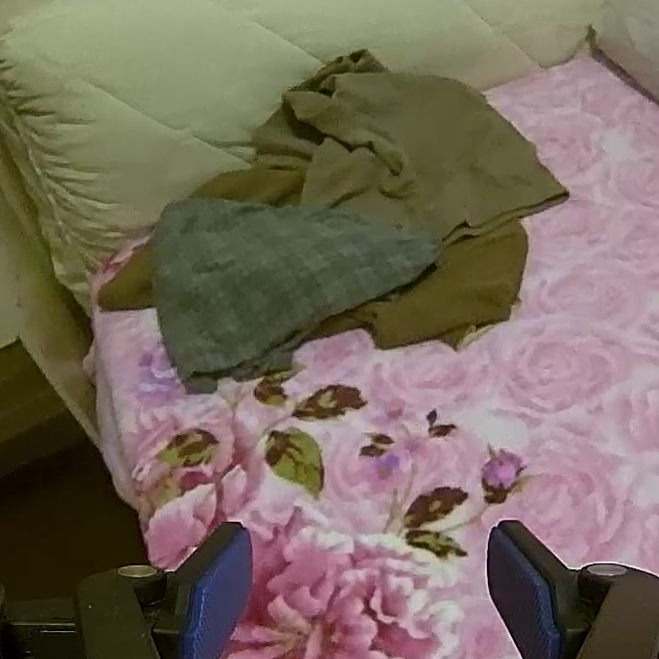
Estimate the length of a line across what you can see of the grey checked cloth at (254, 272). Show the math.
Physical size: about 26.7 cm
Edge pixels: (154, 306), (394, 226)
Size in pixels = sqrt((394 - 154)^2 + (306 - 226)^2) = 253 px
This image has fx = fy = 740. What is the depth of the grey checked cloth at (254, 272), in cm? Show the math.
Distance from the camera = focal length * physical size / size in pixels = 740 * 26.7 / 253 = 78.1 cm
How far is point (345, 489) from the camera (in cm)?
60.7
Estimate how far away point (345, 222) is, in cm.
77.8
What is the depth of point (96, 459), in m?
1.33
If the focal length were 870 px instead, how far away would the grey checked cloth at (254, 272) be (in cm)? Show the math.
Distance from the camera = focal length * physical size / size in pixels = 870 * 26.7 / 253 = 91.8 cm
